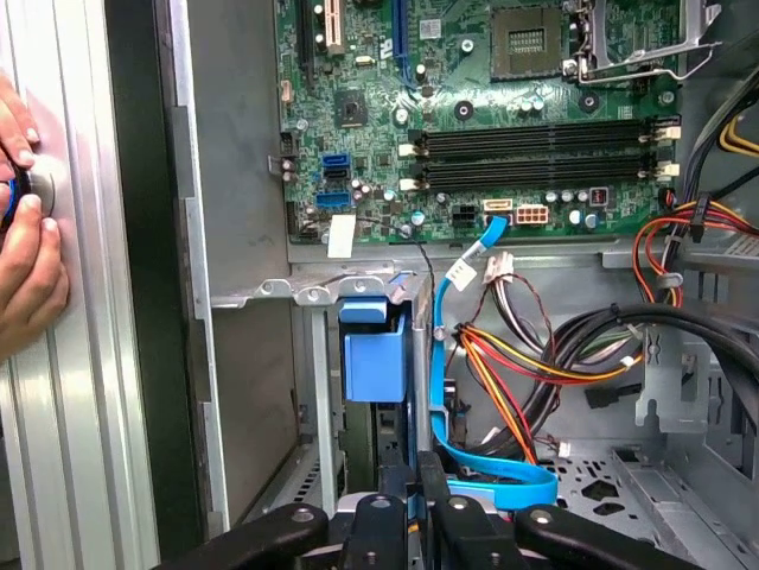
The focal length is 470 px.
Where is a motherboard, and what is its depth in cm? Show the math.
Position in the image: (435, 118)
Edges: (281, 121), (677, 121)
Size in pixels = 677 - 281 = 396 px
Actual size ≈ 24.7 cm
Depth = focal length · actual size / size in pixels = 470 · 24.7 / 396 = 29.3 cm
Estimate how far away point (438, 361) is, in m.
0.263
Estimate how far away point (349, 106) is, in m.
0.311
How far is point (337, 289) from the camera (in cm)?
18.0
